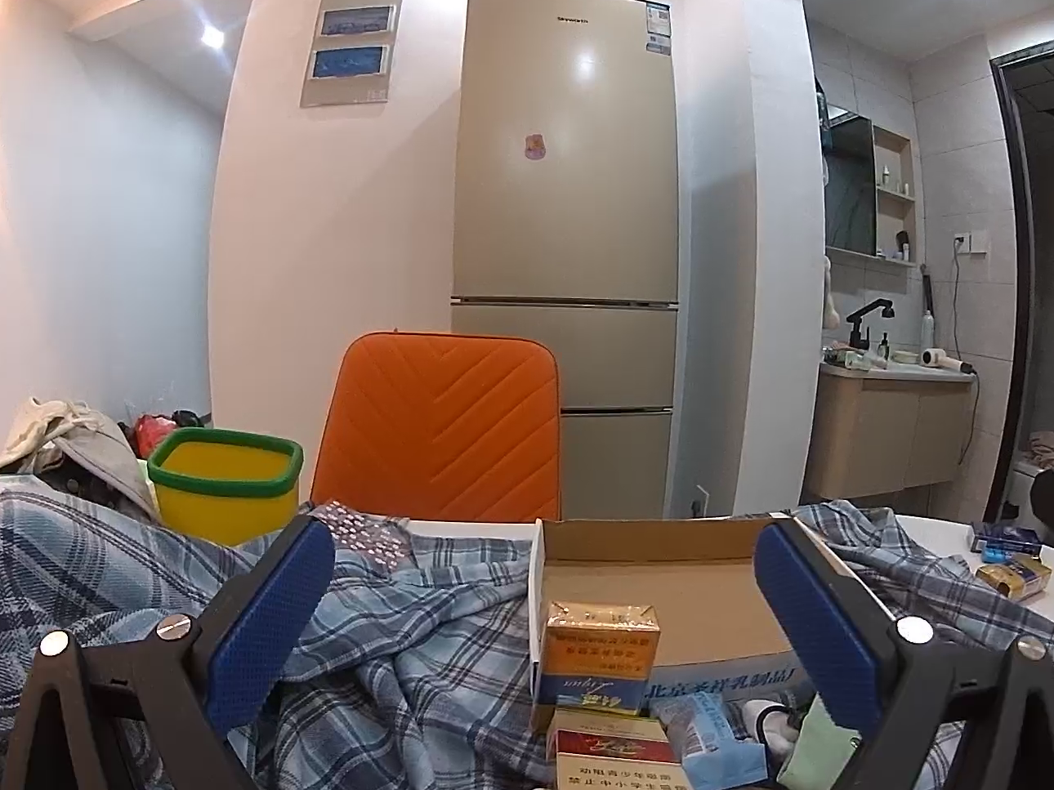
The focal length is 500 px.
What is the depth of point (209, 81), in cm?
223.9
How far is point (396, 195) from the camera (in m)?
1.49
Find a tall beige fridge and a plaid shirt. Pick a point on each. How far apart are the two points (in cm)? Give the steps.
Tall beige fridge: pixel (567, 148), depth ≈ 104.0 cm
Plaid shirt: pixel (395, 752), depth ≈ 19.3 cm
Gap in the image plane ≈ 70.8 cm
Depth gap = 104.0 - 19.3 = 84.7 cm
Total distance = √(gap in the image plane² + depth gap²) = √(70.8² + 84.7²) = 110.4 cm
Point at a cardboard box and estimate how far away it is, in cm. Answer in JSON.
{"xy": [622, 786], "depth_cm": 14.0}
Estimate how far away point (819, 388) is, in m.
1.36
